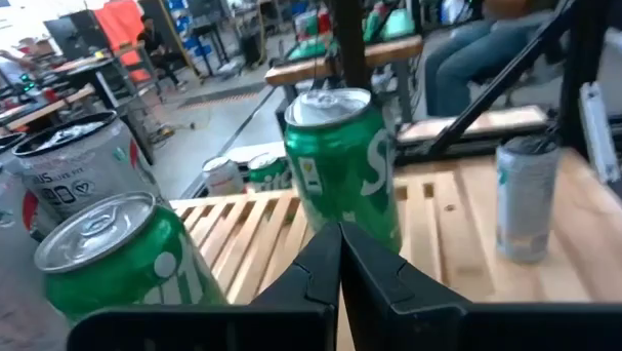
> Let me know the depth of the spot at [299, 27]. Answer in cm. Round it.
199 centimeters
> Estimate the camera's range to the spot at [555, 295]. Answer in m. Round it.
0.37 meters
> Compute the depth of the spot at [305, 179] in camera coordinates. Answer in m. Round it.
0.20 meters
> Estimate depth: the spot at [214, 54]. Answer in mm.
5174 millimeters
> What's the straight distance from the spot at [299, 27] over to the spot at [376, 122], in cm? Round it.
199 centimeters
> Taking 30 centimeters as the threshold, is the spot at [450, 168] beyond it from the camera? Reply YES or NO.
YES
